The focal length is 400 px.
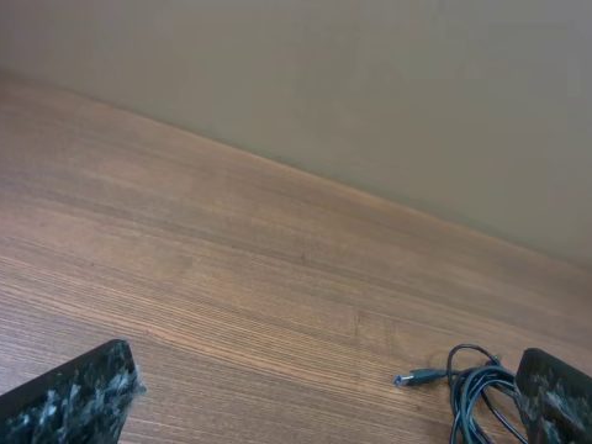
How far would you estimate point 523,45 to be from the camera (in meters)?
0.514

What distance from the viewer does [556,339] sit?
1.441ft

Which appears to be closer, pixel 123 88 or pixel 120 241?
pixel 120 241

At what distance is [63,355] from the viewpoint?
264 mm

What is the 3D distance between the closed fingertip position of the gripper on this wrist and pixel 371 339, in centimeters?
27.6

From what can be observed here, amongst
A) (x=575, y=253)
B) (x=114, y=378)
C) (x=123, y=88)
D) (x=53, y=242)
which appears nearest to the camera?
(x=114, y=378)

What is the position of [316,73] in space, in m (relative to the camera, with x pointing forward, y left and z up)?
(0.567, -0.030, 0.211)

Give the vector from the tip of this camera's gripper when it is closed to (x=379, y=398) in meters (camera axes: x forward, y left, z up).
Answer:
(0.207, -0.057, -0.102)

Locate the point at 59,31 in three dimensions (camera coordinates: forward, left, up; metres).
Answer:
(0.580, 0.325, 0.264)

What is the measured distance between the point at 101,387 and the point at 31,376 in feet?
0.679

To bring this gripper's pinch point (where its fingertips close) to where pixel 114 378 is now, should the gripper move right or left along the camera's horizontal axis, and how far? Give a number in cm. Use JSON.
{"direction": "left", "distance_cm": 4.7}

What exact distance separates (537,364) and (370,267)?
374 millimetres

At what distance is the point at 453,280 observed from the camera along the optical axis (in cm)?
48.3

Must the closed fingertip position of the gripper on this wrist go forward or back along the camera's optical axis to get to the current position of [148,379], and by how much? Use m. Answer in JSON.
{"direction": "forward", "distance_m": 0.171}

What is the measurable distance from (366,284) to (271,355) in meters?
0.152

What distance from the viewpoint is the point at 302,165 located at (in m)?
0.636

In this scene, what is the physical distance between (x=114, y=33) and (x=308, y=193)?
0.347 meters

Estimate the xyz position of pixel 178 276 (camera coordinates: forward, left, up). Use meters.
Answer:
(0.352, 0.100, -0.047)

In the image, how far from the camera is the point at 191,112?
61.7 cm

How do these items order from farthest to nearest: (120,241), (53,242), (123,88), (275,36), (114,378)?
(123,88), (275,36), (120,241), (53,242), (114,378)

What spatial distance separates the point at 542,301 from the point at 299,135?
16.41 inches

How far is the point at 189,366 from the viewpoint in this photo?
282 mm

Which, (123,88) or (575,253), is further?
(575,253)

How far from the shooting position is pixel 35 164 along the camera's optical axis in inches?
16.89

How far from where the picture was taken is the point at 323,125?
1.975 feet

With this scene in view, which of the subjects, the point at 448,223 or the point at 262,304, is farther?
the point at 448,223

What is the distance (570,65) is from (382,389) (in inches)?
20.08
